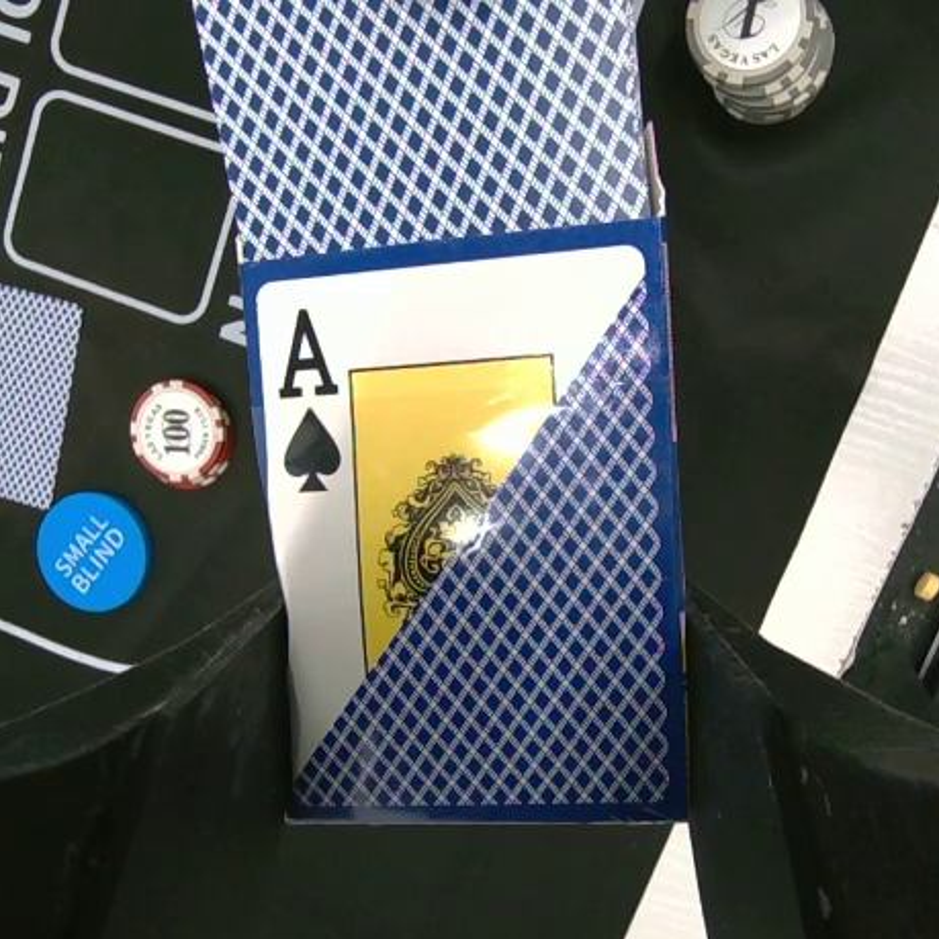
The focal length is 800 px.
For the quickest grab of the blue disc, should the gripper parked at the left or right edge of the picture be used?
left
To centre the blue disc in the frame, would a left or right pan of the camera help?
left
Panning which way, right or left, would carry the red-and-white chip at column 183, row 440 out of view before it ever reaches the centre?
right
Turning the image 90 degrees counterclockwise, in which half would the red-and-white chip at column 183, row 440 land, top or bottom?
bottom
